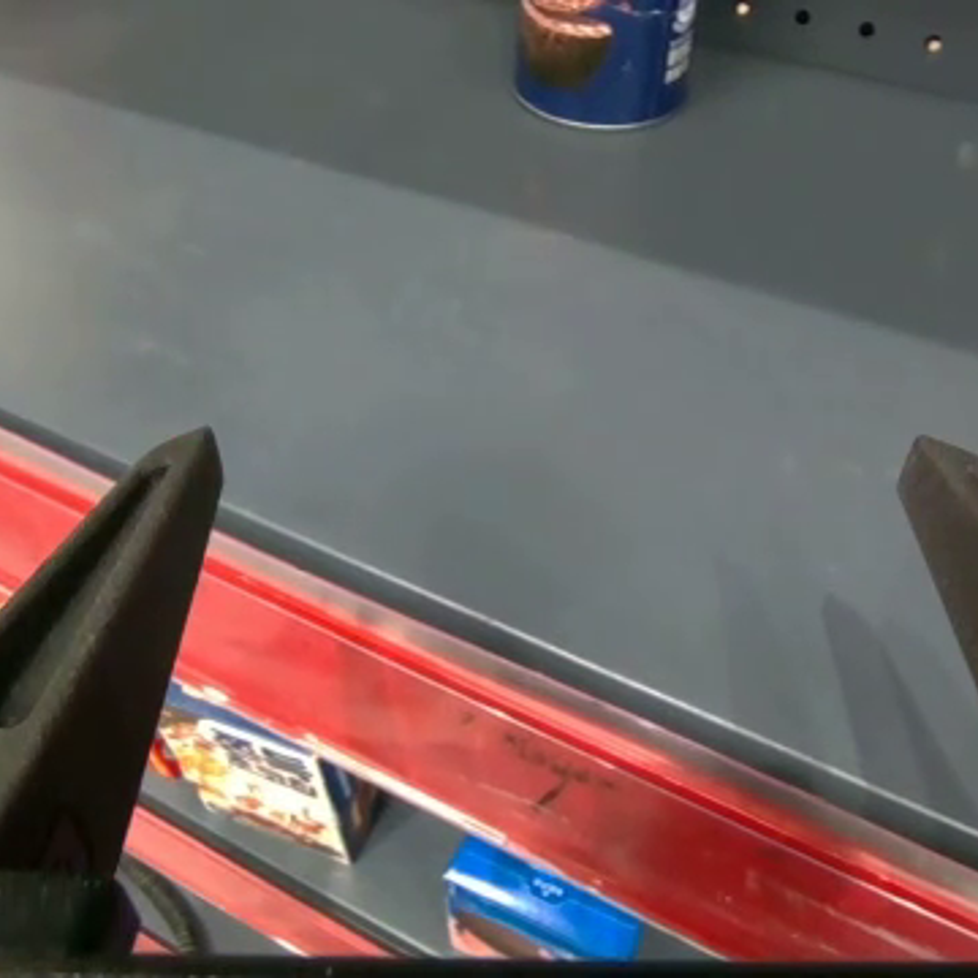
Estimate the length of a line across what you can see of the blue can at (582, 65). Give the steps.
Real size ≈ 6.0 cm
Opposite edges: (517, 65), (688, 65)
Size in pixels = 688 − 517 = 171 px
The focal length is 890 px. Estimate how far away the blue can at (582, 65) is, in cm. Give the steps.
Depth = focal length × real size ÷ size in pixels = 890 × 6.0 ÷ 171 = 31.2 cm
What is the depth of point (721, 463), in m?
0.225
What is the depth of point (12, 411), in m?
0.232
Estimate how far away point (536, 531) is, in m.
0.213
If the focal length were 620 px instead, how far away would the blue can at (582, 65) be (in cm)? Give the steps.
Depth = focal length × real size ÷ size in pixels = 620 × 6.0 ÷ 171 = 21.8 cm
